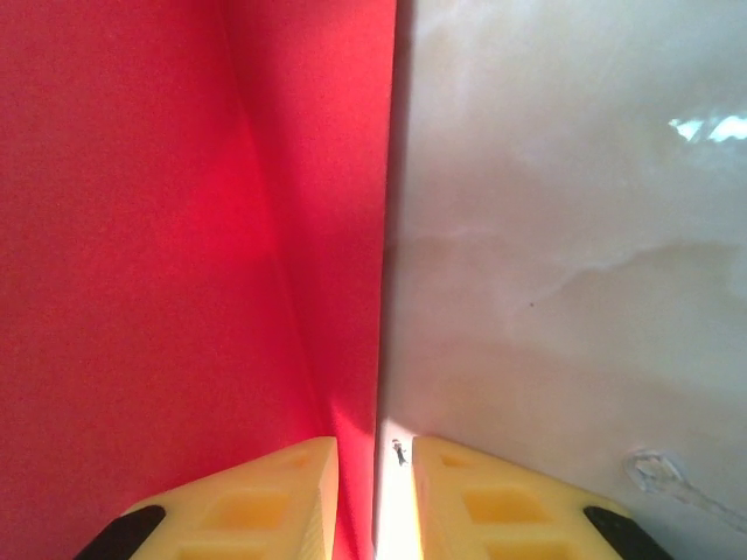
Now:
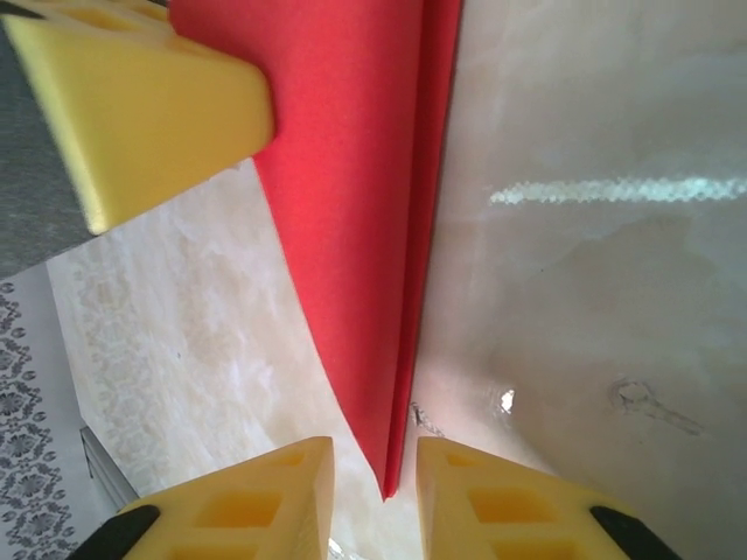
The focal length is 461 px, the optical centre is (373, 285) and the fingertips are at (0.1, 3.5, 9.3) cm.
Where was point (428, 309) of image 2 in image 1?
[396, 341]
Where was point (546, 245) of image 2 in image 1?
[536, 274]
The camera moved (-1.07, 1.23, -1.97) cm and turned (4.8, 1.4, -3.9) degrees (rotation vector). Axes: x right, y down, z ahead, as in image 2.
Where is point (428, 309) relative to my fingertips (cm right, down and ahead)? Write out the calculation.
In image 1: (396, 341)
Lens distortion: small
With the camera's turn undone = (396, 341) rotated by (-4.8, -1.4, 3.9) degrees = (380, 382)
Disparity in y = 382 - 309 = 73 px
Pixels from centre = 382 - 285 = 97 px
Depth = (focal length * move down - pixels from centre * move ahead) / disparity = (461 * 1.23 - 97 * (-1.97)) / 73 = (567.03 - (-191.09)) / 73 = 758.12 / 73 = 10.4 cm
Right of the camera = (x - centre x) * depth / focal length = (428 - 373) * 10.4 / 461 = 1.2 cm
Down from the camera = (y - centre y) * depth / focal length = (309 - 285) * 10.4 / 461 = 0.5 cm
Offset = (right, down, depth) - fingertips = (1.2, 0.5, 10.4) - (0.1, 3.5, 9.3) = (1.1, -3.0, 1.1) cm
Between the fingers? no
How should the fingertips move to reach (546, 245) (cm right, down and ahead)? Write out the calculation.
In image 1: (536, 274)
Lens distortion: small
With the camera's turn undone = (536, 274) rotated by (-4.8, -1.4, 3.9) degrees = (523, 323)
Disparity in y = 323 - 245 = 78 px
Pixels from centre = 323 - 285 = 38 px
Depth = (focal length * move down - pixels from centre * move ahead) / disparity = (461 * 1.23 - 38 * (-1.97)) / 78 = (567.03 - (-74.86)) / 78 = 641.89 / 78 = 8.2 cm
Right of the camera = (x - centre x) * depth / focal length = (546 - 373) * 8.2 / 461 = 3.1 cm
Down from the camera = (y - centre y) * depth / focal length = (245 - 285) * 8.2 / 461 = -0.7 cm
Offset = (right, down, depth) - fingertips = (3.1, -0.7, 8.2) - (0.1, 3.5, 9.3) = (3.0, -4.2, -1.1) cm
Between the fingers? no
